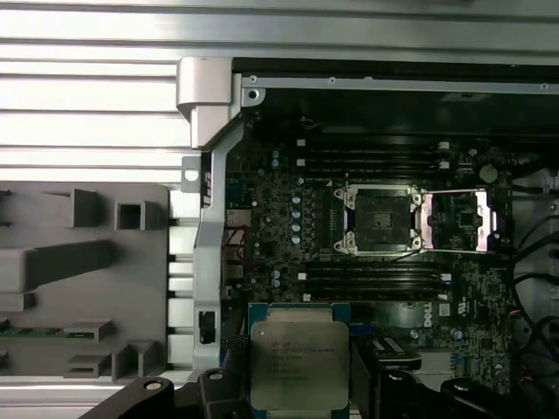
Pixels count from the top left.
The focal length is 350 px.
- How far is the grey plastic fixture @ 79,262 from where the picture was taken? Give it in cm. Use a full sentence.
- The grey plastic fixture @ 79,262 is at a depth of 31.8 centimetres.
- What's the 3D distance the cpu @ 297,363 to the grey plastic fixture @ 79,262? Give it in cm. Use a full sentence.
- A straight line from the cpu @ 297,363 to the grey plastic fixture @ 79,262 would be 25.6 centimetres long.
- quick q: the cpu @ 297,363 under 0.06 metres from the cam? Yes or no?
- no
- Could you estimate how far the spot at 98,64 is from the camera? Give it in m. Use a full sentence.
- The camera sees the spot at 98,64 at a depth of 0.384 metres.
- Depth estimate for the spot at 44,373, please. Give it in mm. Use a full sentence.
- The spot at 44,373 lies at roughly 369 millimetres from the camera.
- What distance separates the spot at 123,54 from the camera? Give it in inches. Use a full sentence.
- The distance between the lens and the spot at 123,54 is 15.2 inches.
